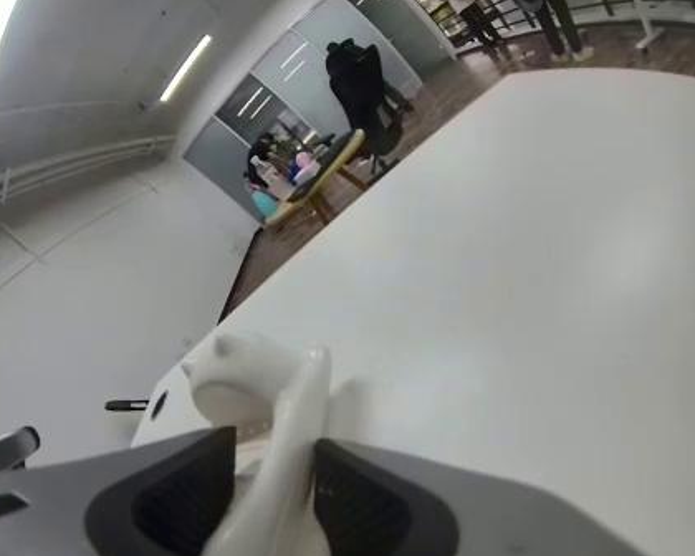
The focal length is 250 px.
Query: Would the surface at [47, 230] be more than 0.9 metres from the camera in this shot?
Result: yes
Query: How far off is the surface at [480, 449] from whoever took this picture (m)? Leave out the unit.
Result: 0.09
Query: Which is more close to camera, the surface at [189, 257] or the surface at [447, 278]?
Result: surface at [447, 278]
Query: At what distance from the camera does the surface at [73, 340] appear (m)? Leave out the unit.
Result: 1.27
